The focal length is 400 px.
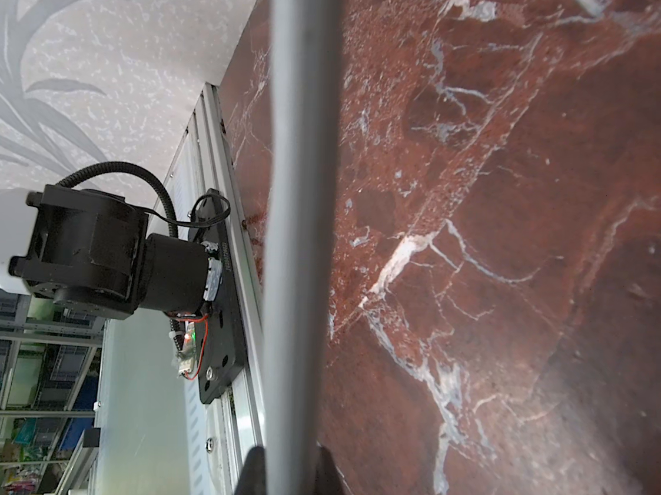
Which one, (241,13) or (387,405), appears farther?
(241,13)

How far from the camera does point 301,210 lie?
6.4 centimetres

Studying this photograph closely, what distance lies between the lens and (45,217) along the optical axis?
26.5cm

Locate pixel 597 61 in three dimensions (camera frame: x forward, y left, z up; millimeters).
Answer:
(145, -90, 59)

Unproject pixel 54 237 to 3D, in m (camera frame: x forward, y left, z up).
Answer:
(0.265, 0.200, 0.007)

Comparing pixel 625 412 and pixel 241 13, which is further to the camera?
pixel 241 13

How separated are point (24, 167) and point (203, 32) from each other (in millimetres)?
340

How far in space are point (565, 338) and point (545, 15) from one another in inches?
4.52

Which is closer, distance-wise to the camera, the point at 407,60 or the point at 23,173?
the point at 407,60

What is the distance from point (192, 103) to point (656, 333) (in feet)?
1.922

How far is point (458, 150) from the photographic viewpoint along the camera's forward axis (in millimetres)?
183

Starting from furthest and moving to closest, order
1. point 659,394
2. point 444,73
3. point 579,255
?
point 444,73, point 579,255, point 659,394

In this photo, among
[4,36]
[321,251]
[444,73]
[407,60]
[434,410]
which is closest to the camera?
[321,251]

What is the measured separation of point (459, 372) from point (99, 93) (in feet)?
1.897

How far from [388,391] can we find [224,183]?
289 millimetres

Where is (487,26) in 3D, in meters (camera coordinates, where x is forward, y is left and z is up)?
(0.184, -0.068, 0.092)

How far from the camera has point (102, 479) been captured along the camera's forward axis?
57.2 centimetres

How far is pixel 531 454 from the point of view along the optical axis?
0.137 metres

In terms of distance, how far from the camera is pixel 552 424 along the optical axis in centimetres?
13.4

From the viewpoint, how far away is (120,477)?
0.494 meters

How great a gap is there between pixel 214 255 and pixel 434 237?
0.742 ft

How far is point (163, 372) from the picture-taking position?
17.27 inches

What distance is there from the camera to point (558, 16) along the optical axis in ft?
0.522
